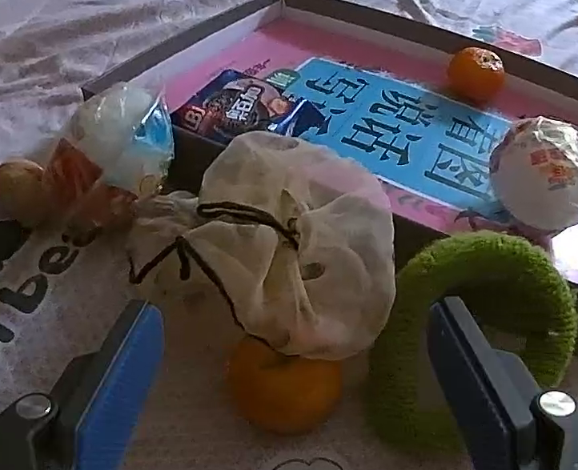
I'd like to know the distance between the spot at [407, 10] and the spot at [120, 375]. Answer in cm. 44.8 cm
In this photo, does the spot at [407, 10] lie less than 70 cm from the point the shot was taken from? yes
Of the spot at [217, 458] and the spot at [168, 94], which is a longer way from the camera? the spot at [168, 94]
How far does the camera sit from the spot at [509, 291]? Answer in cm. 16.0 cm
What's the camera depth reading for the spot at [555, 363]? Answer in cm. 14.5 cm
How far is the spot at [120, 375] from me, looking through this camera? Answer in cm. 9.1 cm
